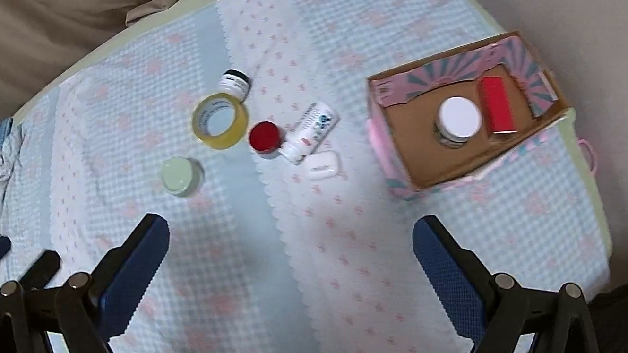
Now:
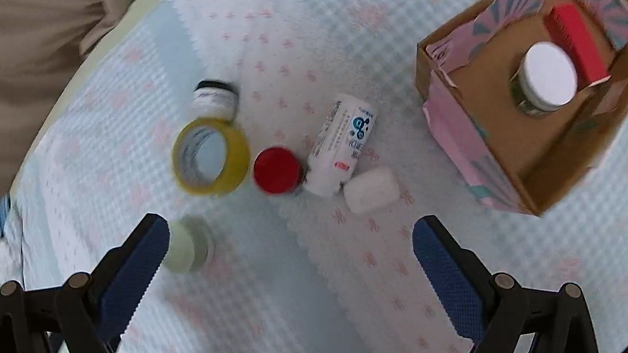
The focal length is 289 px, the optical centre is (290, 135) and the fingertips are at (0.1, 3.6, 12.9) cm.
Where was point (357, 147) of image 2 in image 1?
[318, 133]
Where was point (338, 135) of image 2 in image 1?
[308, 122]
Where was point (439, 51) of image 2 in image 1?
[382, 87]
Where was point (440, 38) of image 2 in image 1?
[382, 78]
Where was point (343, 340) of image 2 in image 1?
[277, 269]
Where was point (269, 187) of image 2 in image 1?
[255, 146]
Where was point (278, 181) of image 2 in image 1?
[262, 143]
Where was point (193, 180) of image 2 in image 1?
[203, 134]
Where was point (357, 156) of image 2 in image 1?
[317, 140]
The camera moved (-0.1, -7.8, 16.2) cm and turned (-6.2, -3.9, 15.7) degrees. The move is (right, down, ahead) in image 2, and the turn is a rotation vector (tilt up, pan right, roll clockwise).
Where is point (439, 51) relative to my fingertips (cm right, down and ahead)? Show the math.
In image 1: (382, 87)
Lens distortion: too large to triangulate
Depth ≈ 23.1 cm
Right of the camera ≈ 13.7 cm
Down from the camera ≈ -7.7 cm
Offset = (right, down, depth) − fingertips = (13.7, -7.7, 23.1) − (0.1, 3.6, 12.9) = (13.6, -11.3, 10.2) cm
Is that point where the fingertips would close? no
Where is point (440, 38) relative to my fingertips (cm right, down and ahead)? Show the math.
In image 1: (382, 78)
Lens distortion: too large to triangulate
Depth ≈ 21.4 cm
Right of the camera ≈ 12.9 cm
Down from the camera ≈ -8.4 cm
Offset = (right, down, depth) − fingertips = (12.9, -8.4, 21.4) − (0.1, 3.6, 12.9) = (12.8, -12.0, 8.5) cm
Is that point where the fingertips would close? no
